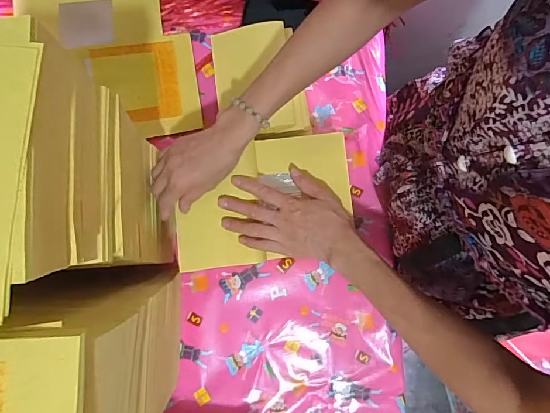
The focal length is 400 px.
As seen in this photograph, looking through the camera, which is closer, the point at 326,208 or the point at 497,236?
the point at 497,236

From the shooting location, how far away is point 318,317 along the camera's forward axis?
2.031 feet

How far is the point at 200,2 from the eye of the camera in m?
0.633

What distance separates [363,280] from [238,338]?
259 millimetres

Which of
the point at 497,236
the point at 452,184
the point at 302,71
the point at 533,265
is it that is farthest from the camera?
the point at 302,71

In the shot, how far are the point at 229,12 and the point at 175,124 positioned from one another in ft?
0.695

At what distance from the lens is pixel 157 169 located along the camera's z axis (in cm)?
49.8

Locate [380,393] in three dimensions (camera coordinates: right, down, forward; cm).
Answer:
(15.7, 27.2, 61.2)

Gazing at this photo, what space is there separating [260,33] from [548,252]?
0.469m

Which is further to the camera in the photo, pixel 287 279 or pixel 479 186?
pixel 287 279

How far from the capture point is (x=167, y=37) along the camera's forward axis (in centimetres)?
62.9

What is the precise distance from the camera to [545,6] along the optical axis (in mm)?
205

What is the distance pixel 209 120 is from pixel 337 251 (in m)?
0.316

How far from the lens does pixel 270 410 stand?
60.7 cm

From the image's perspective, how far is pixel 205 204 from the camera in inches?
21.20

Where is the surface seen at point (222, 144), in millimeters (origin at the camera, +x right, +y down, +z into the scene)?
(-60, -73, 453)

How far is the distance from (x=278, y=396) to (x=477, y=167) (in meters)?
0.461

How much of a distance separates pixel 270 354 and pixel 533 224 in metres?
0.458

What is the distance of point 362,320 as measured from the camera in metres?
0.621

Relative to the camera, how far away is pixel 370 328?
619mm

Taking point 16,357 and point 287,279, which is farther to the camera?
point 287,279

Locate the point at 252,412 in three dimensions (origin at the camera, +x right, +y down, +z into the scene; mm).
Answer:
(-30, 291, 609)

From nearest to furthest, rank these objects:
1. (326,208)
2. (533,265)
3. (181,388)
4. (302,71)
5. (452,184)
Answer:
(533,265)
(452,184)
(302,71)
(326,208)
(181,388)
